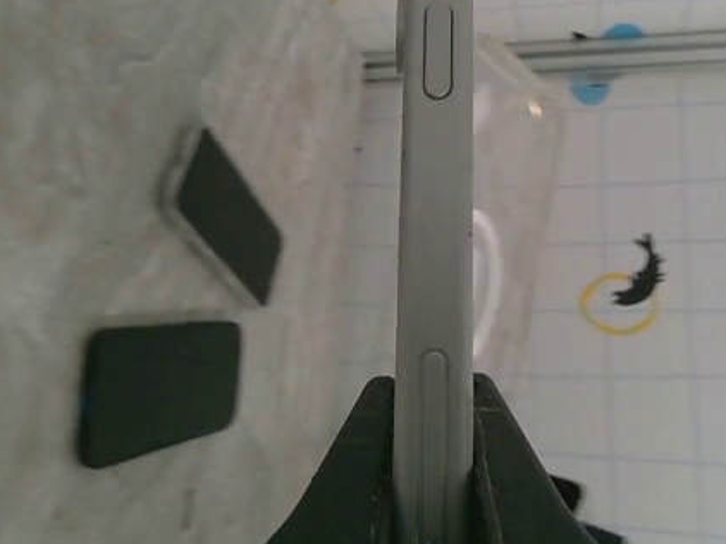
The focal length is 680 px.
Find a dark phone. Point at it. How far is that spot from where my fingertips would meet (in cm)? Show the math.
Where the fingertips would meet: at (429, 411), depth ≈ 9.6 cm
Dark phone: at (159, 383), depth ≈ 40.5 cm
Forward = object depth − fingertip depth = 40.5 − 9.6 = 30.9 cm
Right of the fingertips ≈ -15.9 cm
Down from the fingertips ≈ 9.0 cm
Total distance = √(forward² + right² + down²) = √(30.9² + (-15.9)² + 9.0²) = 35.9 cm
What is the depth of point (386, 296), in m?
0.794
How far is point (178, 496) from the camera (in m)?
0.435
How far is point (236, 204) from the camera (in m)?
0.492
